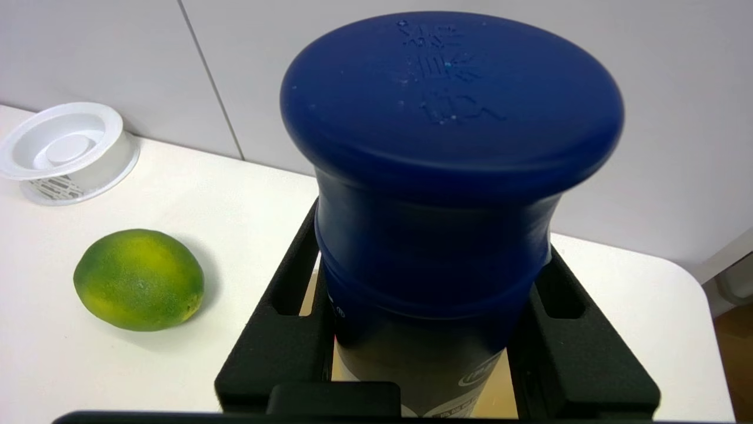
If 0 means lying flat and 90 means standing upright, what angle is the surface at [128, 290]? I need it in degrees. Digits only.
35
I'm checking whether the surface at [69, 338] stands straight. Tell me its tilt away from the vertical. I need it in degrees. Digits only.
90
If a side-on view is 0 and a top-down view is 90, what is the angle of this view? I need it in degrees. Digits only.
51
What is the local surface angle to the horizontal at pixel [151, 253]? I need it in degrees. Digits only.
25
